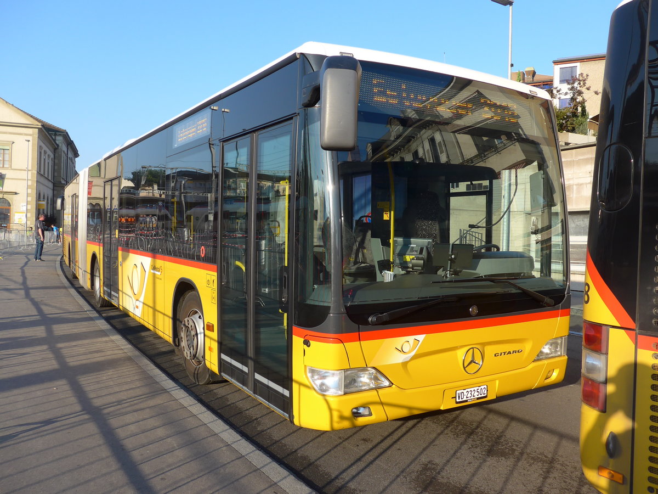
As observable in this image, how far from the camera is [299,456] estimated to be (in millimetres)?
4504

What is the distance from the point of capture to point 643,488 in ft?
9.23

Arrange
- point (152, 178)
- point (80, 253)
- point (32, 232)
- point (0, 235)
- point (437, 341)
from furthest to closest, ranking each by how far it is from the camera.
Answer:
1. point (32, 232)
2. point (0, 235)
3. point (80, 253)
4. point (152, 178)
5. point (437, 341)

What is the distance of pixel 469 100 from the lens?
14.8ft

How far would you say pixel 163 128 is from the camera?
767 cm

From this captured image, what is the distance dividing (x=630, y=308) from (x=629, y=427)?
2.05ft

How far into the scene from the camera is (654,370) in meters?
2.78

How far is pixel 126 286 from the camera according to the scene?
9.27 meters

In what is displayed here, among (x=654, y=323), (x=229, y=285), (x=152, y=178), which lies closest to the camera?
(x=654, y=323)

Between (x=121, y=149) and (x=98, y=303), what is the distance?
4.14 m

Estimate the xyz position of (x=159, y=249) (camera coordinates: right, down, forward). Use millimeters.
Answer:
(-2282, 33, 7434)

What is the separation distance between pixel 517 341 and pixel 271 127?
2.74 metres

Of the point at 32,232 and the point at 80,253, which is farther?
the point at 32,232

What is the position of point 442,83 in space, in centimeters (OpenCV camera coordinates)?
(91, -131, 443)

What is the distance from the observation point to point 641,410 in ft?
9.33

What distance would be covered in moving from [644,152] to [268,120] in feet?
9.41

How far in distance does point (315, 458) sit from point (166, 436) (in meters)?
1.36

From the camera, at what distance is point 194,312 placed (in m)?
6.26

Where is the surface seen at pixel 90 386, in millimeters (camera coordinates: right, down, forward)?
(-2732, 1596, 6305)

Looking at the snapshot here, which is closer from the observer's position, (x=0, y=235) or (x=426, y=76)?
(x=426, y=76)

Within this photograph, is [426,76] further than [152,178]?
No

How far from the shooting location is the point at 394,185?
166 inches

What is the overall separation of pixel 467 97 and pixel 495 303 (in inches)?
66.4
